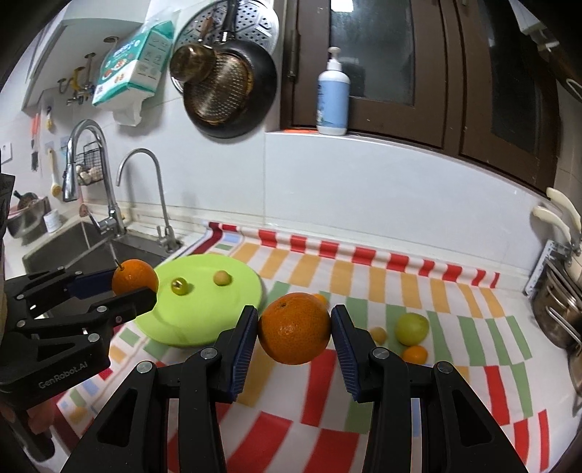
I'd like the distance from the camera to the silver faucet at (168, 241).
484 mm
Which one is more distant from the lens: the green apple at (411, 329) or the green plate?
the green plate
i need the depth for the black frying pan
331 mm
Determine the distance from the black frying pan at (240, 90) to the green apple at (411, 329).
485 mm
